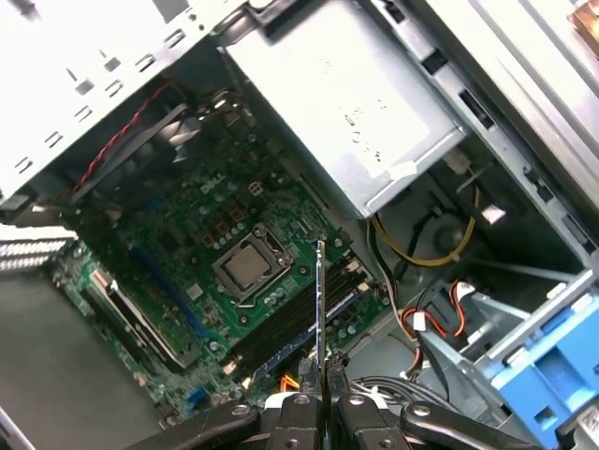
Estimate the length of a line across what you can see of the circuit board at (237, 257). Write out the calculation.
Actual size ≈ 24.4 cm
Opposite edges: (109, 344), (317, 204)
Apparent size = √((317 − 109)² + (344 − 204)²) = 251 px
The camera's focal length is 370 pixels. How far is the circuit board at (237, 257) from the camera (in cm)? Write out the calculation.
Depth = focal length × actual size / apparent size = 370 × 24.4 / 251 = 36.0 cm
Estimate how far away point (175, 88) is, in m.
0.226
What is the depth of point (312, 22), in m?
0.218
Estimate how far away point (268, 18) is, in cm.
21.0
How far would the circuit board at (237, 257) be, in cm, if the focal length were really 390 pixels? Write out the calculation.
Depth = focal length × actual size / apparent size = 390 × 24.4 / 251 = 37.9 cm
